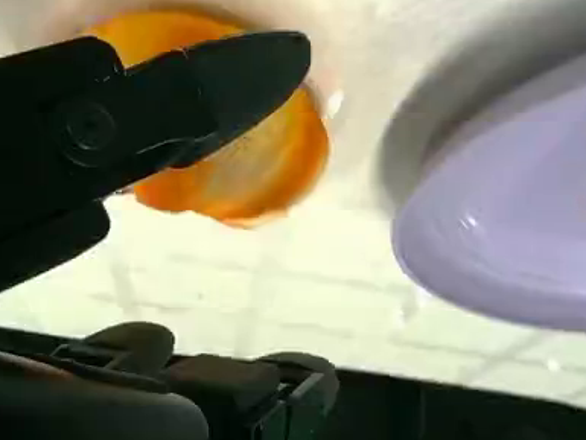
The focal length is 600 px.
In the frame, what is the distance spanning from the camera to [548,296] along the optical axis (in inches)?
11.44

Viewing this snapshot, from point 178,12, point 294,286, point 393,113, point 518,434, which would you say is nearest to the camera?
point 178,12

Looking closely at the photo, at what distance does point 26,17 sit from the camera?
0.592 ft

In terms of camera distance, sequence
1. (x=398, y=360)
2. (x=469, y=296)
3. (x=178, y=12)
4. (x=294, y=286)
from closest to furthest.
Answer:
(x=178, y=12)
(x=469, y=296)
(x=294, y=286)
(x=398, y=360)

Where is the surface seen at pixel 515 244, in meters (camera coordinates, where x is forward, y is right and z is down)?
(0.267, 0.094, 0.011)

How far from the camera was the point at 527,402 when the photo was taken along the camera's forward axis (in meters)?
0.803

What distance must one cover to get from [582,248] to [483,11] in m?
0.139

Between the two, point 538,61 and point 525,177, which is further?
point 525,177

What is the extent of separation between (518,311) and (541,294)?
13 mm

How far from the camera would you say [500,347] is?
40.8 cm

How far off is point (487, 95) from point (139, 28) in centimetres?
11.0

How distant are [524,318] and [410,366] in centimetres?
18.1

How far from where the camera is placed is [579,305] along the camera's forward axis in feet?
0.956

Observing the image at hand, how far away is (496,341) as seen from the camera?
15.74 inches

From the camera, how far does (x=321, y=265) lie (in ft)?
1.038

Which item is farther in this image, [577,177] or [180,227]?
[180,227]

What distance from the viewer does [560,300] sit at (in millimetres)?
291

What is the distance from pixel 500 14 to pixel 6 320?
410 millimetres

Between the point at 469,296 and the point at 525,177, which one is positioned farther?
the point at 469,296

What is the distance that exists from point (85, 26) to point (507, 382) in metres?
0.412

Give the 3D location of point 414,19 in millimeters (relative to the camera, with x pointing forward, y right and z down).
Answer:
(175, 33, -56)

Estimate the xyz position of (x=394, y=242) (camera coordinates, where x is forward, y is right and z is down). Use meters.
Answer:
(0.229, 0.037, 0.009)

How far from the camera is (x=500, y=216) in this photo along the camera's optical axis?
25.1cm
